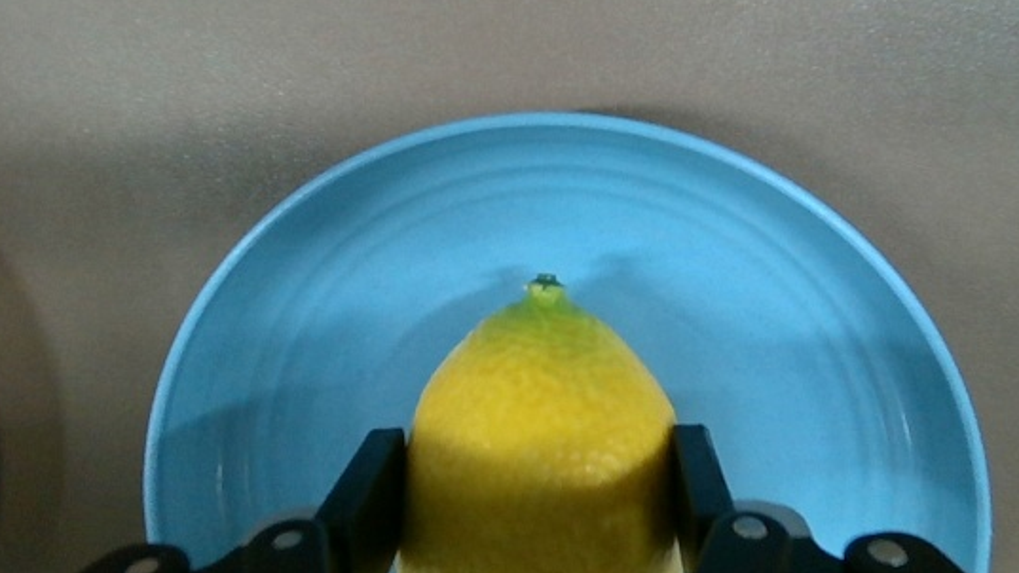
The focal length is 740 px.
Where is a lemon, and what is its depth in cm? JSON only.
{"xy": [537, 536], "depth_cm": 12.7}
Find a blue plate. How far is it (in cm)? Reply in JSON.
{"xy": [782, 336], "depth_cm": 17.1}
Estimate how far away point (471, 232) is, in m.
0.17
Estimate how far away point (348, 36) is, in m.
0.18
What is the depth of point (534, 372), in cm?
14.0
